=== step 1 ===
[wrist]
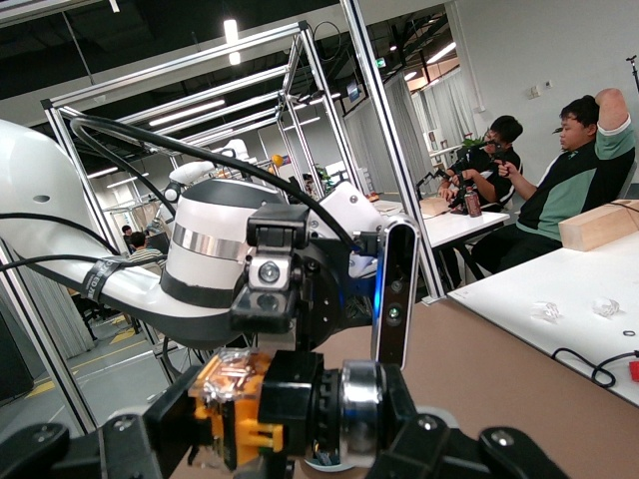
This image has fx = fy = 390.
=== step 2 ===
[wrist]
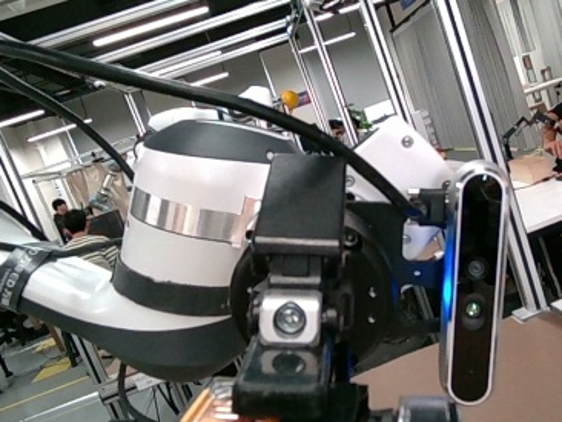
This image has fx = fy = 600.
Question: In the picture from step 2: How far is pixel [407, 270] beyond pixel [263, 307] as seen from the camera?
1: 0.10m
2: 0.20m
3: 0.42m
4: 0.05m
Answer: 4

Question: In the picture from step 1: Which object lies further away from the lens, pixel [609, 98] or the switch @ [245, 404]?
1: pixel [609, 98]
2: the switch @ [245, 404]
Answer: 1

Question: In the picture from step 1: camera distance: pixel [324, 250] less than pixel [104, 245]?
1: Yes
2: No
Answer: 1

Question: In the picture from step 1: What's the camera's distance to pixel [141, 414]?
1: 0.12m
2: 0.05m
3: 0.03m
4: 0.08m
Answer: 1

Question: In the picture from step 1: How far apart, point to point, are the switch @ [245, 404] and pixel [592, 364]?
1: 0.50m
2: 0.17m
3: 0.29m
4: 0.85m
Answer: 4

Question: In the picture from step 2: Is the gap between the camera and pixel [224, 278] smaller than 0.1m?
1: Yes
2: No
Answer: 2

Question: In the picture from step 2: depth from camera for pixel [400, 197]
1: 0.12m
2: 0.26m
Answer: 2

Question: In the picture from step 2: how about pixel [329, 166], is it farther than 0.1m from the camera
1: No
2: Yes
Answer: 2

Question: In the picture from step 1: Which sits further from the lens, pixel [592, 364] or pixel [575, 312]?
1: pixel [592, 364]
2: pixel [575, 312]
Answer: 2

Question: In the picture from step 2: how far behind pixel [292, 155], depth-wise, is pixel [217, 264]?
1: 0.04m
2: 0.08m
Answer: 2

